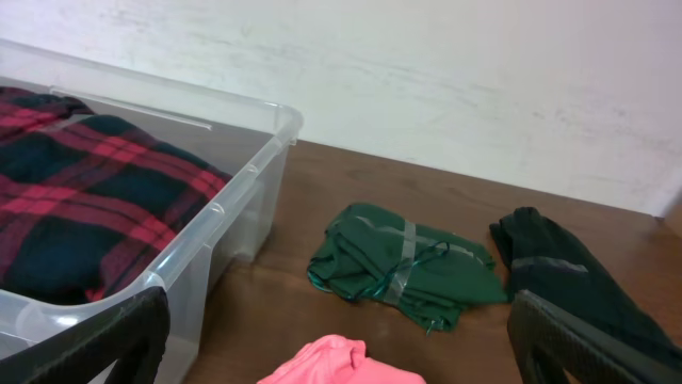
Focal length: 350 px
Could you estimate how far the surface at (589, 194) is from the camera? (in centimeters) It's roughly 61.8cm from the lens.
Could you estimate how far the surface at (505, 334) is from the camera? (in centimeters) It's roughly 32.5cm from the lens.
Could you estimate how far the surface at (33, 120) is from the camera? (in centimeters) It's roughly 27.9cm from the lens.
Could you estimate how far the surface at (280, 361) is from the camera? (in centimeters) It's roughly 26.2cm from the lens.
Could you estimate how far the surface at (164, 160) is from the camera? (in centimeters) It's roughly 29.0cm from the lens.
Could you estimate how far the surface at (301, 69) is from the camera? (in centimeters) It's roughly 56.5cm from the lens.
